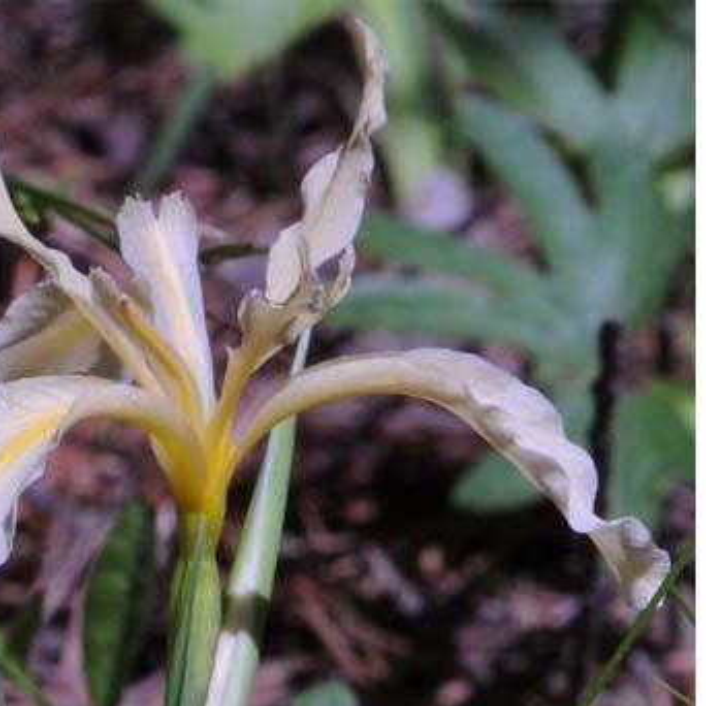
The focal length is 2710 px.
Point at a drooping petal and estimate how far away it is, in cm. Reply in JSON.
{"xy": [498, 428], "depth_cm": 27.1}
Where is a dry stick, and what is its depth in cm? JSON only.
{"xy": [591, 595], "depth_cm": 40.6}
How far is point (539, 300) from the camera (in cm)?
44.5
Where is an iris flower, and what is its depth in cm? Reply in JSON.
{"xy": [170, 378], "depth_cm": 28.7}
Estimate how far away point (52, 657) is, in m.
0.489
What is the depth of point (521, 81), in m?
0.508
